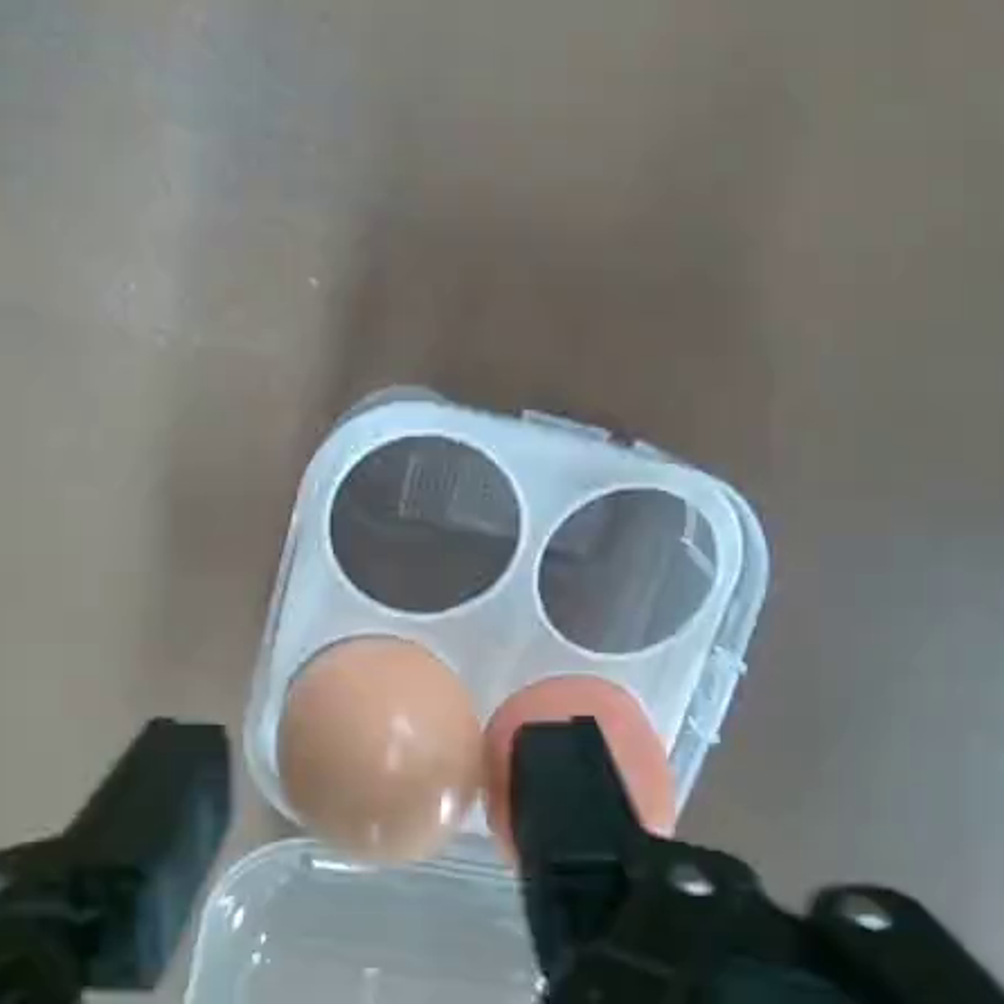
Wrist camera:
Prompt: How broad is the egg at (381, 732) in centimetres?
Response: I'd estimate 4.1 centimeters.

Prompt: How far is the egg at (381, 732) from where the picture was taken in centimetres?
Response: I'd estimate 16.7 centimeters.

